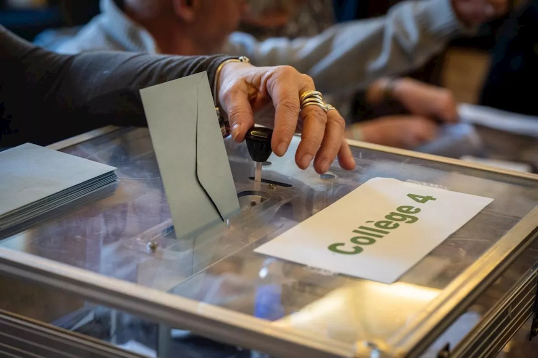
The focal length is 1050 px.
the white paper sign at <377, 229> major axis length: 191 mm
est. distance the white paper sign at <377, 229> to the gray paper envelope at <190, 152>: 159 mm
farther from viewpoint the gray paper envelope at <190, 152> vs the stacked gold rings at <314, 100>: the stacked gold rings
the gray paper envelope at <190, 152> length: 118 mm
